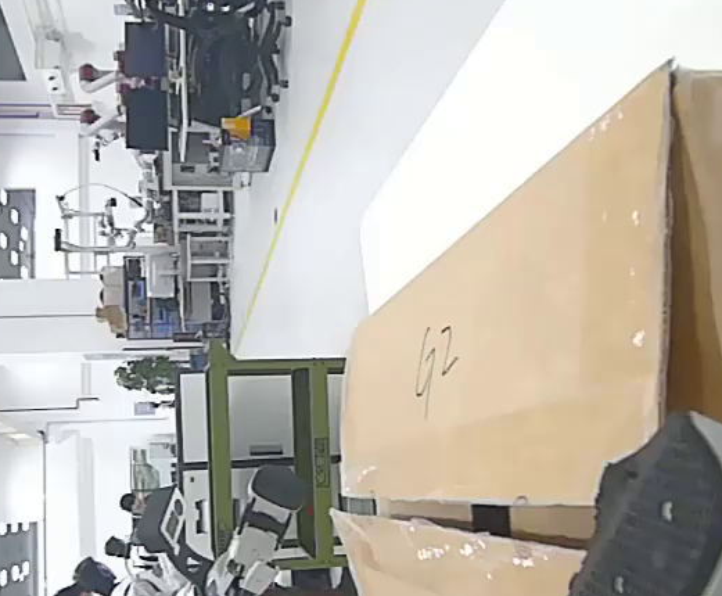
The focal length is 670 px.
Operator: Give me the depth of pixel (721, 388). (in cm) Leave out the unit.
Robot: 17.3
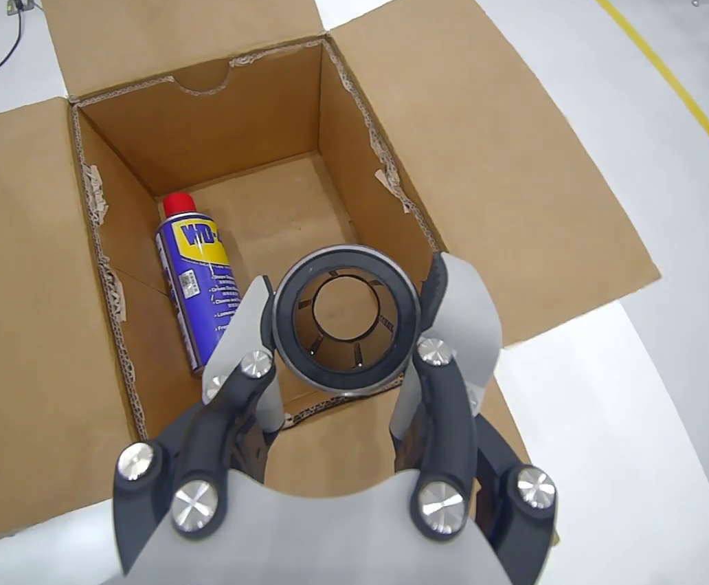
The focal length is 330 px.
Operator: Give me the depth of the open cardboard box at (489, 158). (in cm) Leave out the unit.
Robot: 24.0
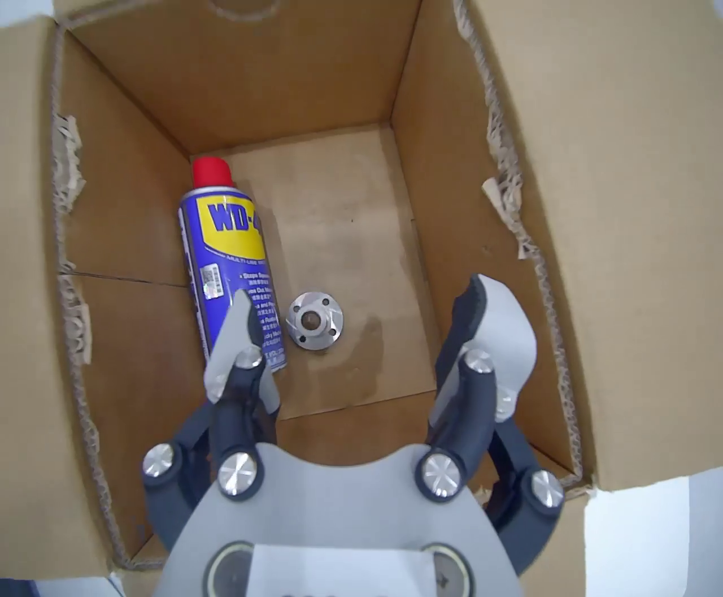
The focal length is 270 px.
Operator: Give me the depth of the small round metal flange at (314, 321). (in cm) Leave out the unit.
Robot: 25.8
